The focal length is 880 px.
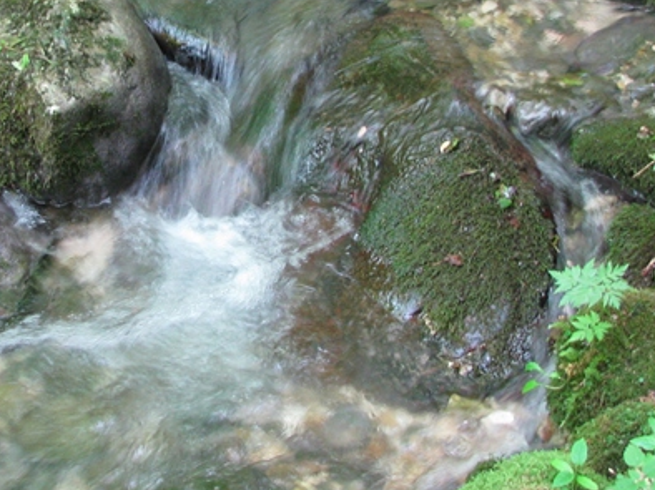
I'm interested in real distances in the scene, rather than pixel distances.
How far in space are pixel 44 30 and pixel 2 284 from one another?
1.47 metres

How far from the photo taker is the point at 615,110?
4986 mm

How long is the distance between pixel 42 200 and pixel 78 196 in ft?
0.71

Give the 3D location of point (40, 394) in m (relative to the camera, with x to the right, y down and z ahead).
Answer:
(-1.42, 0.74, 4.32)

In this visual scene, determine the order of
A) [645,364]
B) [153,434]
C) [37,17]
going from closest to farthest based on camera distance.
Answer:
[645,364] → [153,434] → [37,17]

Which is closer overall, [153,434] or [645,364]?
[645,364]

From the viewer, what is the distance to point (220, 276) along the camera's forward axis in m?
4.96

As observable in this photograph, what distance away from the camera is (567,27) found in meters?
5.61

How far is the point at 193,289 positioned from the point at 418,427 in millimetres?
1522

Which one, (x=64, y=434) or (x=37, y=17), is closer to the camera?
(x=64, y=434)

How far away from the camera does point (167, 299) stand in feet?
16.0

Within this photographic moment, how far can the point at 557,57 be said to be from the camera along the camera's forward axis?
212 inches

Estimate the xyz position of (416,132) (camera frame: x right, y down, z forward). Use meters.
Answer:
(0.49, -0.63, 4.88)

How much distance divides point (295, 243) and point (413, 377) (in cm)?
110

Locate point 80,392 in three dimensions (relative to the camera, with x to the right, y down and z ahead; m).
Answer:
(-1.23, 0.73, 4.35)

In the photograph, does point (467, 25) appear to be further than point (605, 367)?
Yes

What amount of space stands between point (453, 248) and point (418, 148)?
635mm

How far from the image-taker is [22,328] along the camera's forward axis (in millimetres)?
4635

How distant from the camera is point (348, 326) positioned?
14.9 ft

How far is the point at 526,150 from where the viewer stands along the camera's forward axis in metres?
4.90

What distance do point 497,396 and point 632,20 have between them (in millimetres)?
2756

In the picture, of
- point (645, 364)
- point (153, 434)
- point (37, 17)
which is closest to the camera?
point (645, 364)

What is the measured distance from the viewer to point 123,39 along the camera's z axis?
201 inches
